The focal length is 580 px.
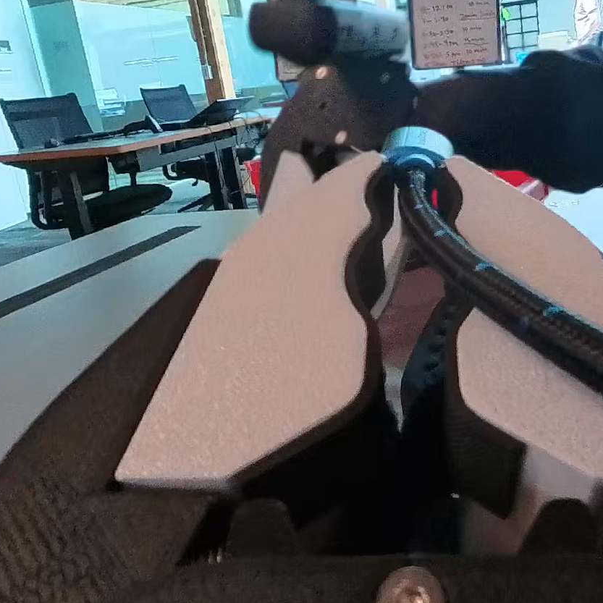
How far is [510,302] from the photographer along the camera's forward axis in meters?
0.081

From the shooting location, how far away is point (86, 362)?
1.564 ft

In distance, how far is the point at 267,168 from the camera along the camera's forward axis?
35.5 centimetres

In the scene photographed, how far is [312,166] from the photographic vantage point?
0.342 meters

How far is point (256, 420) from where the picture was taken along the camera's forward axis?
7.5cm

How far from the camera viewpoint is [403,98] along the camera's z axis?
307 mm

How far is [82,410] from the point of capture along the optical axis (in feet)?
0.265
